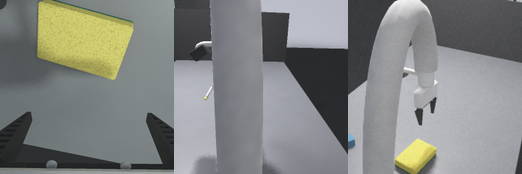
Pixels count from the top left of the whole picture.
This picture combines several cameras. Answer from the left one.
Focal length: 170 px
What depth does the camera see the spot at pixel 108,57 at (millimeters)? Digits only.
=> 212
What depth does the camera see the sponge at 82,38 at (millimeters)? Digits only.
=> 205
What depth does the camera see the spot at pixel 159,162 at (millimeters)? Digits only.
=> 349
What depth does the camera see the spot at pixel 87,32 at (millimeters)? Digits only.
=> 200
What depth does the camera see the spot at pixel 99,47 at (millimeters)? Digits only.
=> 207
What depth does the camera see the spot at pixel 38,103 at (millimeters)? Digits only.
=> 329
